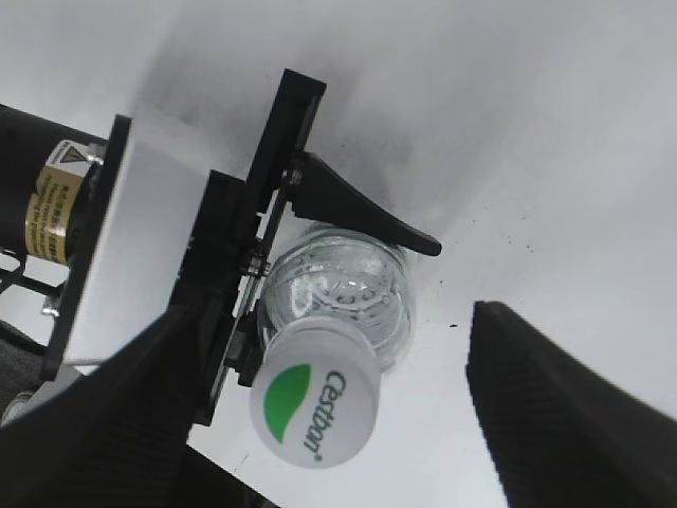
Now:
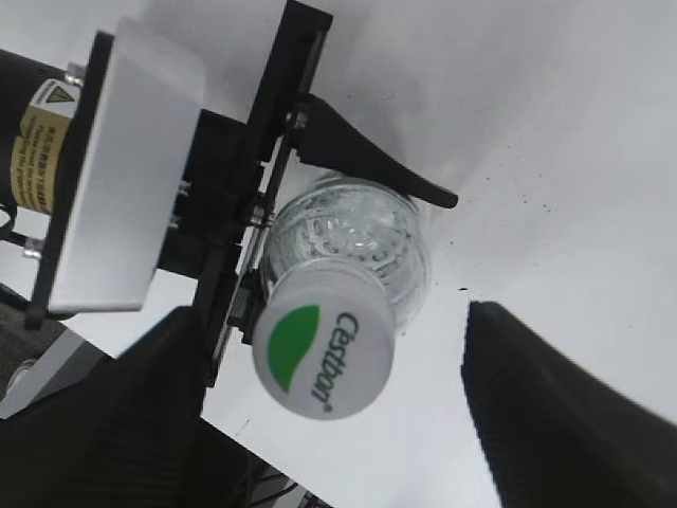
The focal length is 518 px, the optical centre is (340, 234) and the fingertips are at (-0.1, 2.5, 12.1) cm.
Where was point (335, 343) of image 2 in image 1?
[325, 399]
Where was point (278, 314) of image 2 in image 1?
[274, 372]
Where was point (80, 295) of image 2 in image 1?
[94, 351]
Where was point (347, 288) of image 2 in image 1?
[335, 347]
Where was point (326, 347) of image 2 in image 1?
[316, 402]
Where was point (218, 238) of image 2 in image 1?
[217, 288]
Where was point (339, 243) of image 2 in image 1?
[329, 291]
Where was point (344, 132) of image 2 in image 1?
[336, 187]
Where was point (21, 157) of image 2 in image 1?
[36, 212]
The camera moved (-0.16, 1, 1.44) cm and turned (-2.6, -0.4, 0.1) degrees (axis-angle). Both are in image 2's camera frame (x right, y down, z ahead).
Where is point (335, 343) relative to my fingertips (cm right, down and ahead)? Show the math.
Match in image 1: (325, 399)
Lens distortion: small
Corrected for the turn = (325, 399) rotated by (2.6, 0.4, -0.1) degrees = (329, 373)
Shift in y = 373 - 343 = 30 px
Pixels from centre = 373 - 234 = 139 px
Depth = (focal length * move down - pixels from centre * move ahead) / shift = (518 * 1 - 139 * 1.44) / 30 = (518 - 200.16) / 30 = 317.84 / 30 = 10.6 cm
Right of the camera = (x - centre x) * depth / focal length = (335 - 340) * 10.6 / 518 = -0.1 cm
Down from the camera = (y - centre y) * depth / focal length = (343 - 234) * 10.6 / 518 = 2.2 cm
Offset = (right, down, depth) - fingertips = (-0.1, 2.2, 10.6) - (-0.1, 2.5, 12.1) = (0.0, -0.3, -1.5) cm
Between the fingers? yes
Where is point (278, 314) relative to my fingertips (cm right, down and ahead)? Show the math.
Match in image 1: (274, 372)
Lens distortion: small
Corrected for the turn = (274, 372) rotated by (2.6, 0.4, -0.1) degrees = (279, 347)
Shift in y = 347 - 314 = 33 px
Pixels from centre = 347 - 234 = 113 px
Depth = (focal length * move down - pixels from centre * move ahead) / shift = (518 * 1 - 113 * 1.44) / 33 = (518 - 162.72) / 33 = 355.28 / 33 = 10.8 cm
Right of the camera = (x - centre x) * depth / focal length = (278 - 340) * 10.8 / 518 = -1.3 cm
Down from the camera = (y - centre y) * depth / focal length = (314 - 234) * 10.8 / 518 = 1.7 cm
Offset = (right, down, depth) - fingertips = (-1.3, 1.7, 10.8) - (-0.1, 2.5, 12.1) = (-1.2, -0.8, -1.3) cm
Between the fingers? maybe
